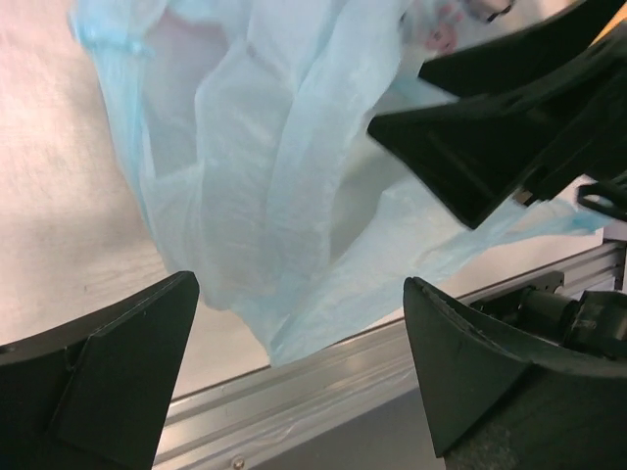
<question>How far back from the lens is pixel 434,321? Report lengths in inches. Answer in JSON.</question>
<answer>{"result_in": 4.4}</answer>
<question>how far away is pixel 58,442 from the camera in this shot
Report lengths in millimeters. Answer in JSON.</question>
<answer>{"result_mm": 72}</answer>
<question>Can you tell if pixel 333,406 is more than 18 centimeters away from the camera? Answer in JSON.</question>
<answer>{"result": true}</answer>
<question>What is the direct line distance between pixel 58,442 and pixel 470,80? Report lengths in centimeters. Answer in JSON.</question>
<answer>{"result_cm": 27.5}</answer>
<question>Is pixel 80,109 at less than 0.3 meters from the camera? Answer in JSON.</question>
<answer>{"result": true}</answer>
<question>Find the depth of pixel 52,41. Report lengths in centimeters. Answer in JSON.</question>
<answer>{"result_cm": 22.5}</answer>
